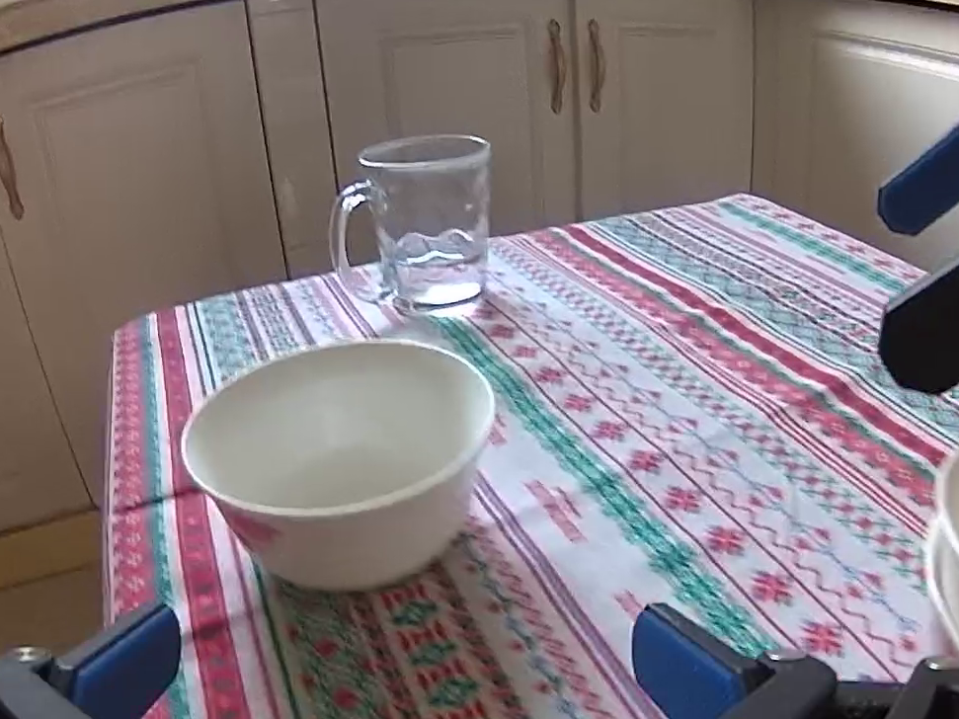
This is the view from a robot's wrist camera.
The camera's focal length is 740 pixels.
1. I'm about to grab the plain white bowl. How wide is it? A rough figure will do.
10 centimeters
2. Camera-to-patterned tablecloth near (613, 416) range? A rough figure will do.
34 centimeters
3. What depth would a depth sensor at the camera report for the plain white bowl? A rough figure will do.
30 centimeters
